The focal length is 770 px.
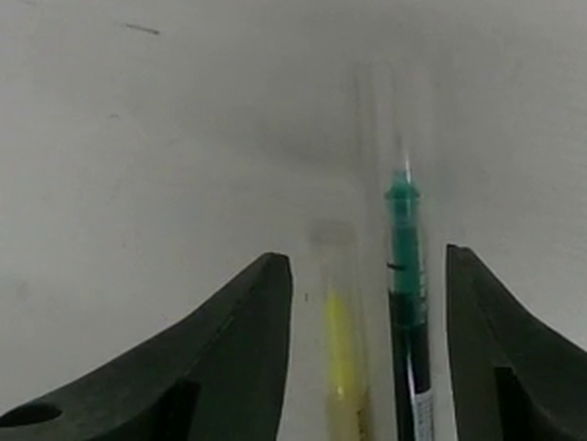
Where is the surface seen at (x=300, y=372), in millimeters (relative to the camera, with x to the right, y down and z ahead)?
(2, 41, 215)

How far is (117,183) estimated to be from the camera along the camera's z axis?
21.8cm

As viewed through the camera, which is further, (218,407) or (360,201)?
(360,201)

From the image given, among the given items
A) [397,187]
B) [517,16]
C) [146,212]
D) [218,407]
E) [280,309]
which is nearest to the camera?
[218,407]

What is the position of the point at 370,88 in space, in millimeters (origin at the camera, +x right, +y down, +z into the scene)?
(19, -32, 186)

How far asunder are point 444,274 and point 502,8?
0.221 feet

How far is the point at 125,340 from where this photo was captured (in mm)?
231

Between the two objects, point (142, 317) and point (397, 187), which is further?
point (142, 317)

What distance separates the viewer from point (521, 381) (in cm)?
8.2

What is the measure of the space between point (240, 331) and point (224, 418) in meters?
0.01

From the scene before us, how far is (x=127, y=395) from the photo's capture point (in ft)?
0.28

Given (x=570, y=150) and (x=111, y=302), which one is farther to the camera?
(x=111, y=302)

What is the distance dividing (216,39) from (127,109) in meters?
0.03

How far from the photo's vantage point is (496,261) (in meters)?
0.19

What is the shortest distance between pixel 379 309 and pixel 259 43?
0.07 m

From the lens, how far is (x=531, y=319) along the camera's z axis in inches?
4.07

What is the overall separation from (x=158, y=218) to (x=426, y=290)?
76 mm

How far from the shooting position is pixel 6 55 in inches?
8.61

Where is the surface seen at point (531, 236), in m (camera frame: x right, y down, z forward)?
(0.058, 0.004, 0.183)

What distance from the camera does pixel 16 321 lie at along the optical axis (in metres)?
0.24

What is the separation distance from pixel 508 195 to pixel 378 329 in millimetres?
50

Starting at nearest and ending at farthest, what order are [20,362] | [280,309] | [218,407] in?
[218,407] → [280,309] → [20,362]

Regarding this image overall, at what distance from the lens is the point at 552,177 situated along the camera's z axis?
177 millimetres
